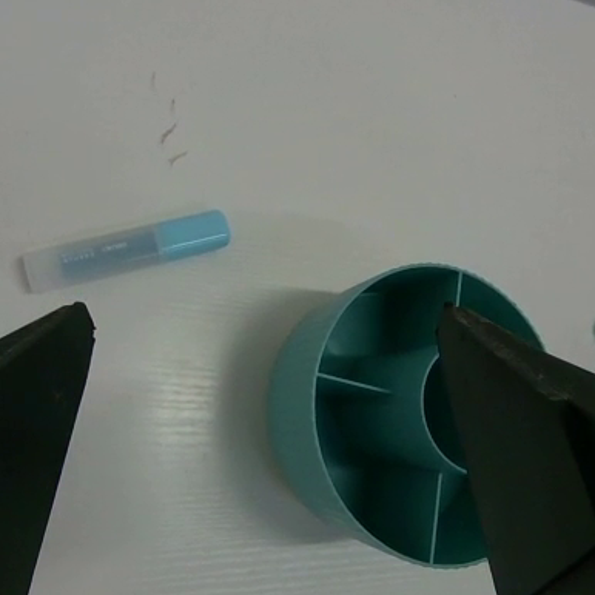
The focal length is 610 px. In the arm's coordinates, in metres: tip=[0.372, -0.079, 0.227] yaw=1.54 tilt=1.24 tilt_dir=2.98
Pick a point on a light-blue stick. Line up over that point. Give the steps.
Light-blue stick: at (125, 248)
Spot straight below the gripper: (137, 400)
Error right in the picture ≈ -0.016 m
Error up in the picture ≈ 0.083 m
Picture right, in the arm's axes = (cos(yaw), sin(yaw)) = (cos(1.54), sin(1.54)) = (0.031, 1.000)
Picture up, in the arm's axes = (-sin(yaw), cos(yaw)) = (-1.000, 0.031)
Move = error right × picture right + error up × picture up = -0.016 × (0.031, 1.000) + 0.083 × (-1.000, 0.031) = (-0.083, -0.013) m
Goal = tip + move = (0.372, -0.079) + (-0.083, -0.013) = (0.289, -0.092) m
Length of the move = √((-0.083)² + (-0.013)²) = 0.084 m
Already lined up (within 0.02 m)? 0.084 ≥ 0.02, so no
